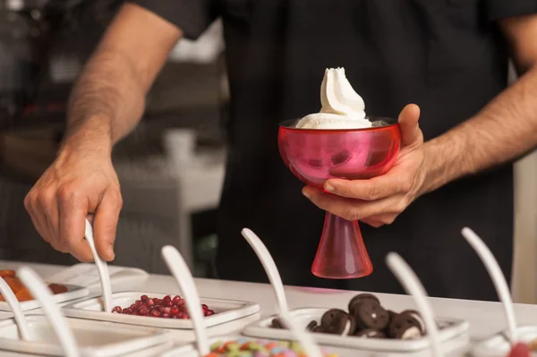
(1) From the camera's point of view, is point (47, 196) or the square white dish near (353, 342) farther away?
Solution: Point (47, 196)
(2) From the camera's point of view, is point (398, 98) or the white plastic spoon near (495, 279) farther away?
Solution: Point (398, 98)
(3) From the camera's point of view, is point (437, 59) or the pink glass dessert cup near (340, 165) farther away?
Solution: Point (437, 59)
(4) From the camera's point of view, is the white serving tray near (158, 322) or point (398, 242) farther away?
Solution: Point (398, 242)
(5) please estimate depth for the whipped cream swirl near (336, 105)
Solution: 128.5 cm
